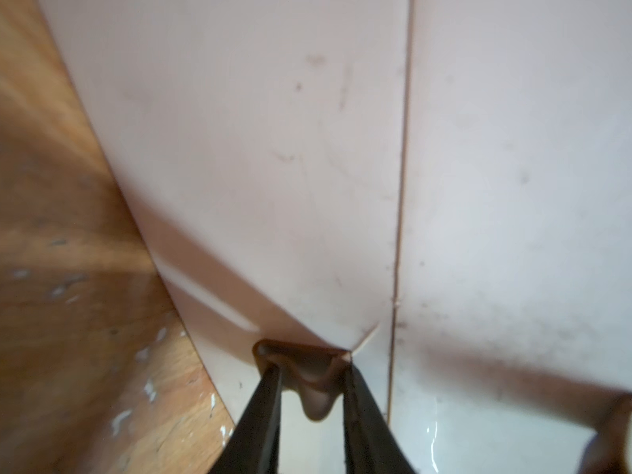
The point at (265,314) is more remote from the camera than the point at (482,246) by 4 centimetres.
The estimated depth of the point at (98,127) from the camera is 7 centimetres.
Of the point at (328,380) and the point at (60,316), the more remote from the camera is the point at (328,380).
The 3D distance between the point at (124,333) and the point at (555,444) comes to 14 centimetres.
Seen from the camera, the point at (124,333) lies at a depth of 8 centimetres.
